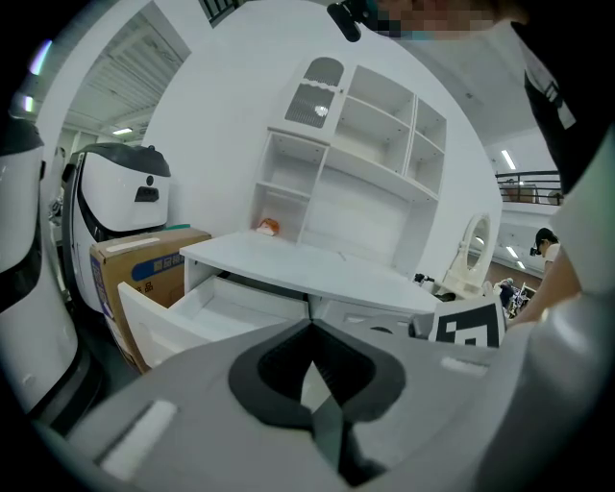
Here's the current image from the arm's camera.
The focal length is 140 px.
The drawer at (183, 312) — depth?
Around 28.1cm.
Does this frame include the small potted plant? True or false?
False.
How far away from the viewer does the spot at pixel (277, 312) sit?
Somewhere near 45.4cm.
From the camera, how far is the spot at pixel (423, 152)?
Depth: 69.5cm.
